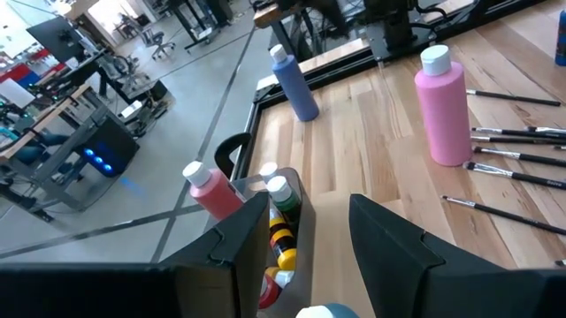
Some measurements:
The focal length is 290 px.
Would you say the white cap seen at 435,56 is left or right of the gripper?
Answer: Right, judging by the image.
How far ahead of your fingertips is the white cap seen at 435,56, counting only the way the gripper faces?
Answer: Close to 22.4 centimeters.
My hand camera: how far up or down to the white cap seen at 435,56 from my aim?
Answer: That's 5.8 centimeters up, gripper frame.
